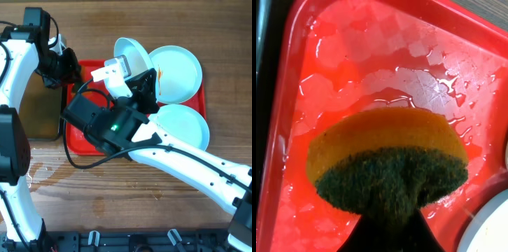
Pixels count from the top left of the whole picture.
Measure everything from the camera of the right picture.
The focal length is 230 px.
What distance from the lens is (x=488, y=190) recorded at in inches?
11.20

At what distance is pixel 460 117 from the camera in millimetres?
210

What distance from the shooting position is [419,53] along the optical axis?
0.166m

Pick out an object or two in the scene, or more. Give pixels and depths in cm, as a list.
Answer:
- sponge (387, 164): 6.8 cm

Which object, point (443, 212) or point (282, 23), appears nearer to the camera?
point (282, 23)

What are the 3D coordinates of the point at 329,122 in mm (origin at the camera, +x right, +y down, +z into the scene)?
(-37, -2, 161)

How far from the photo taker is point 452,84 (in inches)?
7.47

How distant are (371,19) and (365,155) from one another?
106 mm

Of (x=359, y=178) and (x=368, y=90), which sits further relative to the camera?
(x=368, y=90)

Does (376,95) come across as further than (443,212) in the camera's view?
No

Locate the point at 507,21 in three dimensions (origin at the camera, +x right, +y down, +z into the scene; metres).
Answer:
(0.109, -0.091, 0.191)

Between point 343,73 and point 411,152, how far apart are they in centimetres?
9.8

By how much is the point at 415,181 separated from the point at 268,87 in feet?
0.349

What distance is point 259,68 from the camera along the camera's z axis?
5.07 inches

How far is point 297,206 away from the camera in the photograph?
0.178 meters

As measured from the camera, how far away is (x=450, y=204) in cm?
26.2

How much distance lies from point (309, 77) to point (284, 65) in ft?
0.075

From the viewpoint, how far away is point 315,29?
0.438 feet
